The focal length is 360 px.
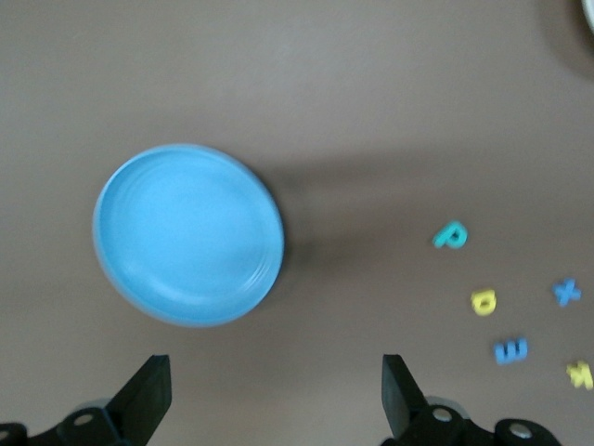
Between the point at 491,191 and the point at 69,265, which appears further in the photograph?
the point at 69,265

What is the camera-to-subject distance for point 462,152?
365mm

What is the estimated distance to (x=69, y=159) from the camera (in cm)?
37.6

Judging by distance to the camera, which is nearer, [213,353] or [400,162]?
[400,162]

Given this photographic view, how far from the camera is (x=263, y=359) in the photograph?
17.52 inches

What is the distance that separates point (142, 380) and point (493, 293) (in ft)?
1.295

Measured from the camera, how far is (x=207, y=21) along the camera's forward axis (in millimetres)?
334

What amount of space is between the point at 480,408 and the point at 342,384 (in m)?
0.182

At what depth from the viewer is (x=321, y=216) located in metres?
0.388

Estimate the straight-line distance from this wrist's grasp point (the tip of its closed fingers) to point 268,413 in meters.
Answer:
0.357

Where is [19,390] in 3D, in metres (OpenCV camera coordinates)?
(-0.368, 0.214, 0.468)

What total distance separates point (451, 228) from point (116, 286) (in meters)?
0.386

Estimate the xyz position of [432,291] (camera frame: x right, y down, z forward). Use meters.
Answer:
(0.152, 0.074, 0.412)

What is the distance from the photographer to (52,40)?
34.1 cm

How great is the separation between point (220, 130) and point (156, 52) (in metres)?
0.093

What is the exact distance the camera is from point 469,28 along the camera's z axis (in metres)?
0.330

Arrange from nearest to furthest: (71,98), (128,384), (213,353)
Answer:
(128,384)
(71,98)
(213,353)

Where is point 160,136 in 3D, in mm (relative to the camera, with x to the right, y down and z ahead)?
(-143, -93, 367)

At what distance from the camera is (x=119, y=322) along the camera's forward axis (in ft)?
1.426

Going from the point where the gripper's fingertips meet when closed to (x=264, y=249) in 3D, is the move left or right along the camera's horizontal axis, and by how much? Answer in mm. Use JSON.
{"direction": "left", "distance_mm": 28}

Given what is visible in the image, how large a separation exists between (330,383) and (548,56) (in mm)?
425

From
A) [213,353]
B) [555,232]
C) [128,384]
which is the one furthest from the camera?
[213,353]

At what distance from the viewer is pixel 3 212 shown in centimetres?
39.5

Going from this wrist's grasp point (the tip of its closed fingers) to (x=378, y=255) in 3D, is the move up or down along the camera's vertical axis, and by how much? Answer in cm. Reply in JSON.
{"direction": "up", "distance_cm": 3.1}

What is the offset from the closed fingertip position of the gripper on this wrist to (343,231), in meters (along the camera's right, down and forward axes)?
(0.058, -0.057, 0.229)

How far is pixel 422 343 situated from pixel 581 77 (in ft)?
1.054
